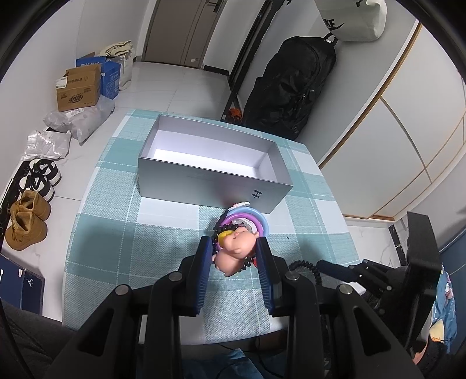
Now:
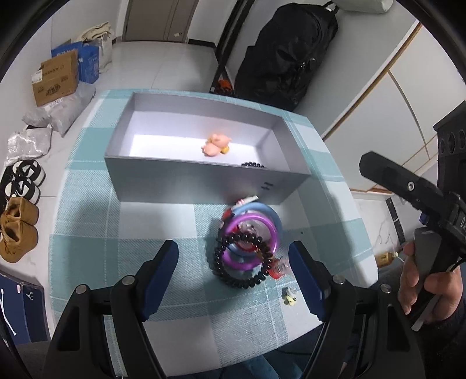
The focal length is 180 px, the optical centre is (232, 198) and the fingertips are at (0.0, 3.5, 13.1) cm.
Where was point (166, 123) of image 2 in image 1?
[182, 142]
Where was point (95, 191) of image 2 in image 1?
[121, 186]
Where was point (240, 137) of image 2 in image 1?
[241, 158]
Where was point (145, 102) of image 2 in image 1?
[167, 124]
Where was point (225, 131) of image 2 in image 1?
[229, 153]
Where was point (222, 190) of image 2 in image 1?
[221, 195]
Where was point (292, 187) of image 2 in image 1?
[278, 197]
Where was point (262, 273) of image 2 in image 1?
[247, 261]
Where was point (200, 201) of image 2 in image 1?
[204, 203]
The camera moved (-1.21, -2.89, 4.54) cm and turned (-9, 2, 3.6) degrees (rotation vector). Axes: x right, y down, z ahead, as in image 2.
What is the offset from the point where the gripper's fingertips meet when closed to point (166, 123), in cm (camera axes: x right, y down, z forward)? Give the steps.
In image 1: (182, 142)
Lens distortion: too large to triangulate
Estimated depth ≈ 18.7 cm
Right of the camera ≈ -7.8 cm
Down from the camera ≈ -8.8 cm
From the fingertips = (right, down, depth) - fingertips = (-7.8, -8.8, 18.7) - (0.0, 3.5, 13.1) = (-7.8, -12.3, 5.6) cm
Between the fingers? no
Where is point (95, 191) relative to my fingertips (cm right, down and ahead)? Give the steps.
In image 1: (121, 186)
Lens distortion: significant, but it mostly cancels in the depth
Without the rotation = (121, 186) rotated by (9, -2, -3.6) degrees = (108, 164)
Disparity in y = 164 - 191 = -27 px
Pixels from centre = 164 - 198 = -34 px
Depth = (focal length · move down - pixels from centre · move ahead) / disparity = (180 · (-2.89) - (-34) · 4.54) / (-27) = (-520.2 - (-154.36)) / (-27) = -365.84 / (-27) = 13.5 cm
Right of the camera ≈ -13.1 cm
Down from the camera ≈ -0.7 cm
From the fingertips = (right, down, depth) - fingertips = (-13.1, -0.7, 13.5) - (0.0, 3.5, 13.1) = (-13.1, -4.2, 0.4) cm
Between the fingers? no
